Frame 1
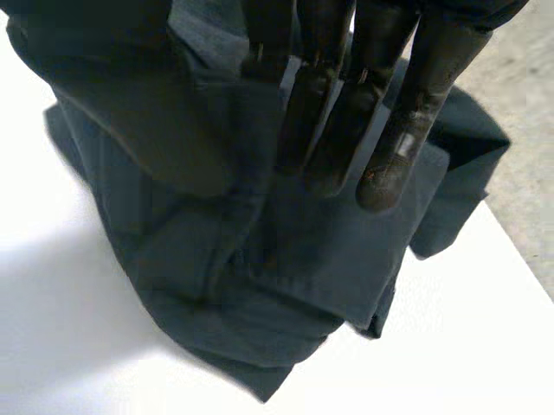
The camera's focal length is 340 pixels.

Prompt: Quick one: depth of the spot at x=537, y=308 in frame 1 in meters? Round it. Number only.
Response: 0.51

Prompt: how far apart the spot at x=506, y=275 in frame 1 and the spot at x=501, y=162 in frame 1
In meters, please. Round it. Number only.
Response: 0.20

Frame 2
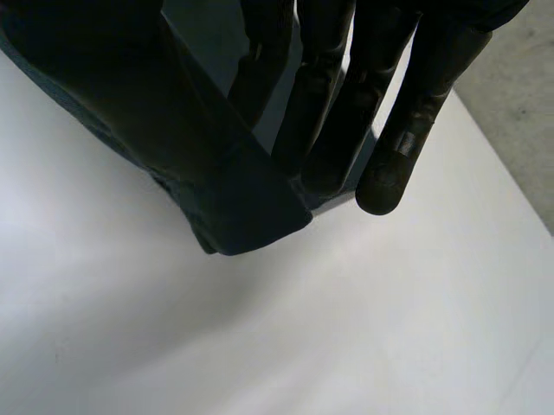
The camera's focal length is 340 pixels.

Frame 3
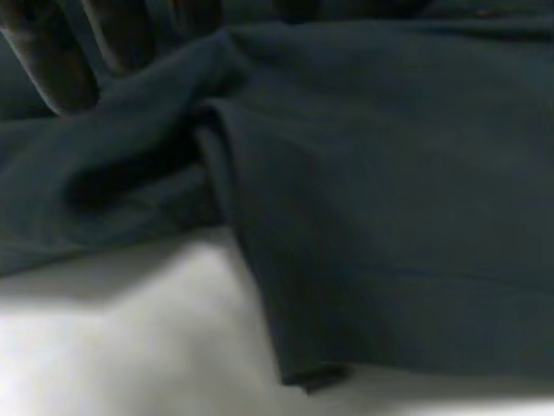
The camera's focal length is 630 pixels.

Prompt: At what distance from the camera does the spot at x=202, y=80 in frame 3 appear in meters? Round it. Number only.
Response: 0.27

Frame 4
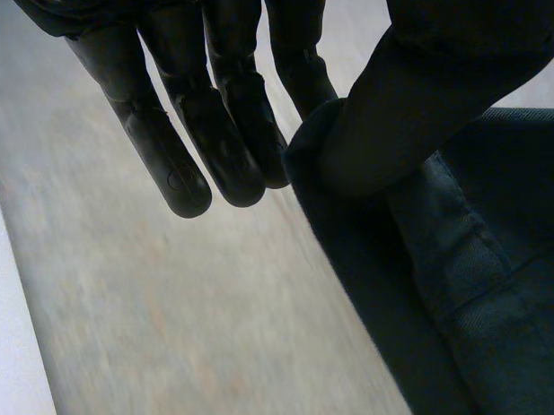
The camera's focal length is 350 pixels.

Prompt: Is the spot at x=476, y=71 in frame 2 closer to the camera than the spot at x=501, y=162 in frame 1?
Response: No.

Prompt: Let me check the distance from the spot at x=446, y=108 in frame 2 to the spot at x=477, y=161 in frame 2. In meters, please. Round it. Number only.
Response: 0.12

